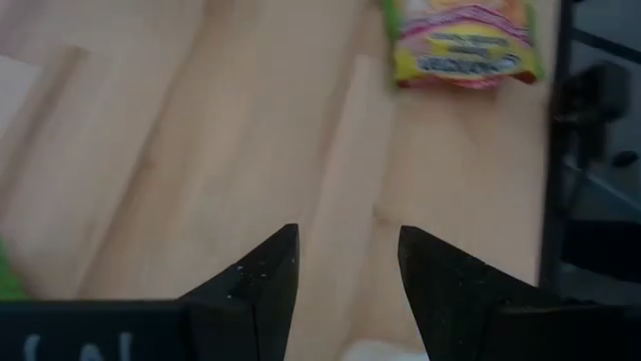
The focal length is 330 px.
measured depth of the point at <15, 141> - 23.3 centimeters
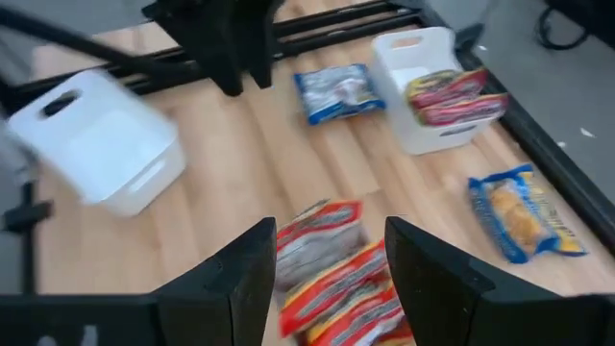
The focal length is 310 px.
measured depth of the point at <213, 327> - 5.0 centimeters
